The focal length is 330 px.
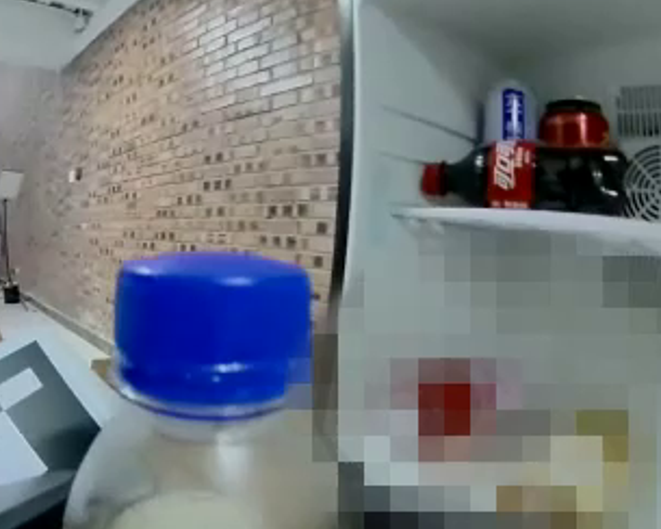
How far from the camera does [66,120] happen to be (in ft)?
7.06

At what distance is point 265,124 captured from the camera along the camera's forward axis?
4.337 ft

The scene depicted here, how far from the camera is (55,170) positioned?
229.2cm

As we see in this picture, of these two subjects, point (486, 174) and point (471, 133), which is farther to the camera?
point (471, 133)

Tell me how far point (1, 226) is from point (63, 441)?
498.2cm

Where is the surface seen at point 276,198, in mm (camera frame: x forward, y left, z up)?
(1329, 210, 272)

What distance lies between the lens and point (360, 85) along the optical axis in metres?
0.28

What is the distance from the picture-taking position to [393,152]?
298 millimetres

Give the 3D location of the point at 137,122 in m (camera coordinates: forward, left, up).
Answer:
(1.712, 1.100, 0.917)

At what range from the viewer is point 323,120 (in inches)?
47.42

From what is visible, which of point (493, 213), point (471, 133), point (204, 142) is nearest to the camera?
point (493, 213)

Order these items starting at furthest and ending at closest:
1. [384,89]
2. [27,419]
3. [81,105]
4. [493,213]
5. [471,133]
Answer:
[81,105] → [471,133] → [384,89] → [493,213] → [27,419]

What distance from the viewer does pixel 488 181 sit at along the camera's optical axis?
258mm

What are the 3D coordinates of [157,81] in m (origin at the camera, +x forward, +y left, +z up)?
(1.606, 0.903, 1.092)

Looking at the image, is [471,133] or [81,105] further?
[81,105]

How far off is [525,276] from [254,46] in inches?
56.37

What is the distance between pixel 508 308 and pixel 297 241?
1001 millimetres

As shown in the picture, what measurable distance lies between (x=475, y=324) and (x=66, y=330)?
337.9 cm

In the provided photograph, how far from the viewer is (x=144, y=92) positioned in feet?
5.46

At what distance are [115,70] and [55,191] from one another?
137.9 centimetres

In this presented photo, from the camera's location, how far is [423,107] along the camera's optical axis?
0.31m

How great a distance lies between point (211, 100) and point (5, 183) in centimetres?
329.4
